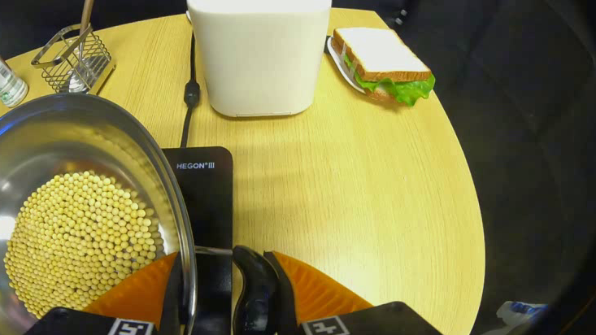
The distance between the lens and the spot at (346, 196) is 27.3 centimetres.
From the viewpoint of this photo, the spot at (274, 232) is 24.7 centimetres away.
Of the spot at (181, 263) and the spot at (149, 109), nearest the camera position is the spot at (181, 263).
The camera's distance to the spot at (164, 50) is greater than its distance to the spot at (415, 260) by 10.1 centimetres.
